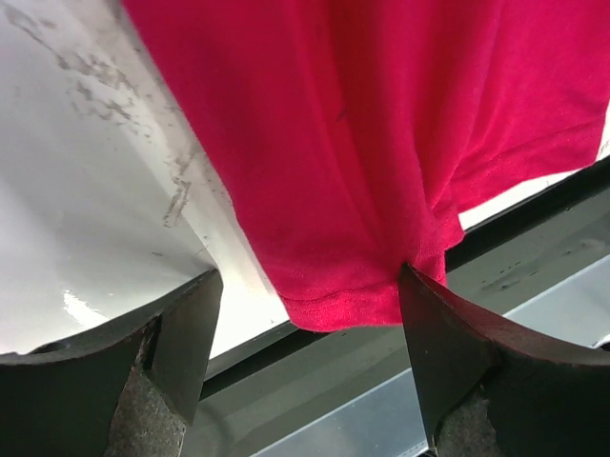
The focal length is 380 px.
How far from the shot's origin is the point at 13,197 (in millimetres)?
99

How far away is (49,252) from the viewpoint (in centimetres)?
11.4

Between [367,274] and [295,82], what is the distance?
78mm

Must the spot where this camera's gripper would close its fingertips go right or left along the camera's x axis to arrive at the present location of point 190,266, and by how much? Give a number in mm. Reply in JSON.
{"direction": "left", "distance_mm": 44}

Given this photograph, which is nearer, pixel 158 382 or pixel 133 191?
pixel 158 382

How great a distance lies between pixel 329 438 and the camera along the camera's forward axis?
35.1 centimetres

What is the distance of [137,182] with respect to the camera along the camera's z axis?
111mm

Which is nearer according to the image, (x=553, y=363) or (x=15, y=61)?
(x=553, y=363)

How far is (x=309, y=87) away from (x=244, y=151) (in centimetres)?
2.6

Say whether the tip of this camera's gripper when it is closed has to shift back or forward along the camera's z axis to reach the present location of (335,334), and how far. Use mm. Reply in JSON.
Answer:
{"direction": "forward", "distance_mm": 75}

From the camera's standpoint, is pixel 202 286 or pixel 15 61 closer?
pixel 15 61

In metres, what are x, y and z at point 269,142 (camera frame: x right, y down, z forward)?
(-0.012, -0.026, 0.109)

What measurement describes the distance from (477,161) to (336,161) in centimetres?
7.9

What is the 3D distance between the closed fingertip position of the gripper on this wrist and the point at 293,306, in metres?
0.015

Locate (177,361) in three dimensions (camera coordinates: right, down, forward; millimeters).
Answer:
(-37, 36, 103)

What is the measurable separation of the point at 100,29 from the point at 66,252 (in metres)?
0.068

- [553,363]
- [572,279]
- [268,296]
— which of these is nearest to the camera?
[553,363]

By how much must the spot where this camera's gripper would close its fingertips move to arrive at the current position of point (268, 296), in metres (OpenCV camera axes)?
(-0.018, 0.013, 0.026)

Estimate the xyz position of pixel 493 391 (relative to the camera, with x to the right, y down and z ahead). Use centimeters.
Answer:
(3.5, 3.1, 7.2)

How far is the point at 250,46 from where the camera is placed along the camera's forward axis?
0.302 feet

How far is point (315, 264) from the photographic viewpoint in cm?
14.0

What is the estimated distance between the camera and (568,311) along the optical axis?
1.380ft

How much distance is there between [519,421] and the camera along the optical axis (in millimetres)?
64

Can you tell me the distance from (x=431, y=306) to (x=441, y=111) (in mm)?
62

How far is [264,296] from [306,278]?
38 millimetres

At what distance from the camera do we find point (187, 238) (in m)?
0.132

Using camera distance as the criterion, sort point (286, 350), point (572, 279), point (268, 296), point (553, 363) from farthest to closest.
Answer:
point (572, 279), point (286, 350), point (268, 296), point (553, 363)
